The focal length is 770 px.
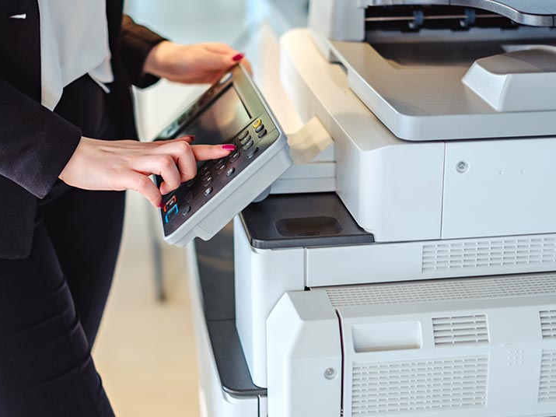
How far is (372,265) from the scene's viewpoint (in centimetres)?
80

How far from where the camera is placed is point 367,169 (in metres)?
0.77

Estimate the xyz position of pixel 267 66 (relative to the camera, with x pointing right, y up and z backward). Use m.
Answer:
(-0.02, 0.31, -1.71)

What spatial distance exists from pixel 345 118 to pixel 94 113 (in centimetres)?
34

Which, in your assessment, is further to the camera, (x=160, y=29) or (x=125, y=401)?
(x=160, y=29)

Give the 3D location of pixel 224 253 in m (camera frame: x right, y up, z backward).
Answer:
(-0.08, -0.07, -1.18)

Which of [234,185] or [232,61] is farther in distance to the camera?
[232,61]

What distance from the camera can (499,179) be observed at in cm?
78

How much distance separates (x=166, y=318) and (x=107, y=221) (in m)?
1.03

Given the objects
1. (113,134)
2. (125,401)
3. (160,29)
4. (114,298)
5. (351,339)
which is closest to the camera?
(351,339)

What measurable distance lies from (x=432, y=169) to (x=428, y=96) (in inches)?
3.5

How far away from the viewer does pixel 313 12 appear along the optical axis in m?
1.16

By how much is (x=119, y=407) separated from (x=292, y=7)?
1.03 m

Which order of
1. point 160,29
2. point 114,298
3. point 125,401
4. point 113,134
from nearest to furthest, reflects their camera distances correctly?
point 113,134 → point 125,401 → point 114,298 → point 160,29

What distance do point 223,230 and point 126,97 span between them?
272mm

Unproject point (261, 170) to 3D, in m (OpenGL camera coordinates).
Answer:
(-0.02, 0.04, -0.76)

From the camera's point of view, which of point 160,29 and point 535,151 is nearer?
point 535,151

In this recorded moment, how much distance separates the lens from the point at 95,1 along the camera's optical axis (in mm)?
954

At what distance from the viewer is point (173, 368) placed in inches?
73.6

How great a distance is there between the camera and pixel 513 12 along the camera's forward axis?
2.46ft

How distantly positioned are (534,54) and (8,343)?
655mm

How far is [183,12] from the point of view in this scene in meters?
4.73

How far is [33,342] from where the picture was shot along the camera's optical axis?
0.86 m
